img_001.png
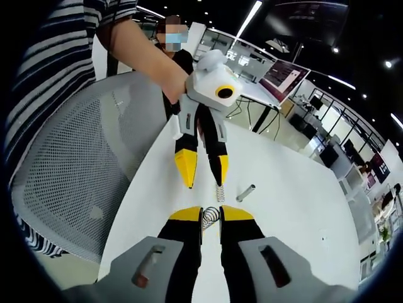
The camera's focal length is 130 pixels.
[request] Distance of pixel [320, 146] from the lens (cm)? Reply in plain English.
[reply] The depth at pixel [320, 146] is 381.1 cm.
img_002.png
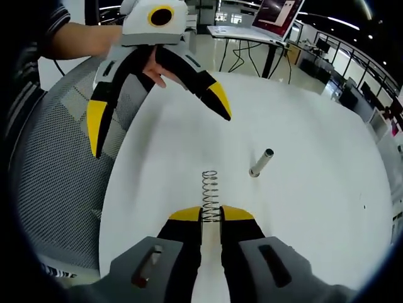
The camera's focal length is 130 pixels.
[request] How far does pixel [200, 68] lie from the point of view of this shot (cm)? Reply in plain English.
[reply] The range from the camera to pixel [200, 68] is 14.6 cm.
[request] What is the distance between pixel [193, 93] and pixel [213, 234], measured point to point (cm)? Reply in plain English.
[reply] The 3D distance between pixel [193, 93] and pixel [213, 234] comes to 18.1 cm.
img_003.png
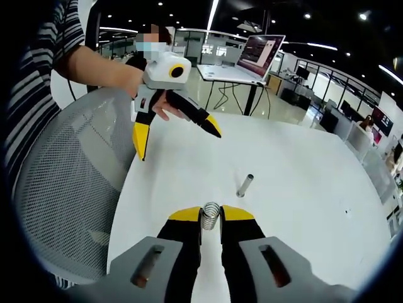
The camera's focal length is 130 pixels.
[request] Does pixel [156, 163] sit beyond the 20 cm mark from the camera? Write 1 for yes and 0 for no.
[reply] 1
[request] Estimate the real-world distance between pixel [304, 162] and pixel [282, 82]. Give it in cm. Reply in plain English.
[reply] The distance separating pixel [304, 162] and pixel [282, 82] is roughly 498.0 cm.
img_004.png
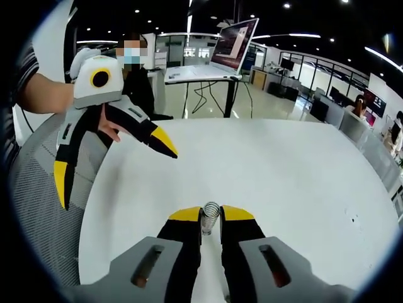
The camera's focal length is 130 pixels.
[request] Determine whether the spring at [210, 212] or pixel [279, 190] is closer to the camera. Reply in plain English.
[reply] Between the spring at [210, 212] and pixel [279, 190], the one that comes first in depth is the spring at [210, 212].
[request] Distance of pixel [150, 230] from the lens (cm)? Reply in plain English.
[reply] The z-distance from the camera to pixel [150, 230] is 16.4 cm.
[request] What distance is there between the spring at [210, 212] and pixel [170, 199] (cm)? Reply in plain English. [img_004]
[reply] The real-world distance between the spring at [210, 212] and pixel [170, 199] is approximately 11.8 cm.
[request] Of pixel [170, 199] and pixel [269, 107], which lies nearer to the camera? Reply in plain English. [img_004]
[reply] Checking pixel [170, 199] against pixel [269, 107], the one with less depth is pixel [170, 199].
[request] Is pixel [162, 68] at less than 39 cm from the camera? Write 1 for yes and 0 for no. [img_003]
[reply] 1
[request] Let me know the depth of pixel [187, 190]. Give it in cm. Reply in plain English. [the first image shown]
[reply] The estimated depth of pixel [187, 190] from the camera is 26.6 cm.
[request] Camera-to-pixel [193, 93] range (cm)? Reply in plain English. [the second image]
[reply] Looking through the camera, pixel [193, 93] is about 16.1 cm away.
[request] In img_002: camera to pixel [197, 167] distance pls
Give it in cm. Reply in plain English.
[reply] Measured from the camera, pixel [197, 167] is 19.6 cm away.
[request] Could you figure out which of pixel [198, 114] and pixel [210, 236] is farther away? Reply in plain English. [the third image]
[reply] Between pixel [198, 114] and pixel [210, 236], the one lying at greater depth is pixel [198, 114].
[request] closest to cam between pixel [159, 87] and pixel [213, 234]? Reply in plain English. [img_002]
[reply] Of pixel [159, 87] and pixel [213, 234], the one in front from the camera's view is pixel [213, 234].
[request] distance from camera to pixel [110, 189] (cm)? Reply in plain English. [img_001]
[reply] In camera coordinates, pixel [110, 189] has a depth of 19.7 cm.
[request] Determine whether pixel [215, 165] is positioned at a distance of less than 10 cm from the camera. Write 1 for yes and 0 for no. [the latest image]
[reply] 0
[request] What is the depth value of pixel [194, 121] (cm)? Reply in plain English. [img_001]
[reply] Pixel [194, 121] appears at a camera distance of 19.2 cm.
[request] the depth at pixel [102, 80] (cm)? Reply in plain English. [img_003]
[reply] Pixel [102, 80] lies at roughly 18.1 cm from the camera.
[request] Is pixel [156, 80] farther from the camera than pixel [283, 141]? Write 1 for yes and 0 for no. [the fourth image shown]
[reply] 1
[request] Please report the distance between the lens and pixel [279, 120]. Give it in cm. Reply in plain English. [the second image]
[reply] Relative to the camera, pixel [279, 120] sits at a depth of 26.6 cm.
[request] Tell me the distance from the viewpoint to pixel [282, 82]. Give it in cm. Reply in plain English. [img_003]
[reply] The distance from the camera to pixel [282, 82] is 385.8 cm.
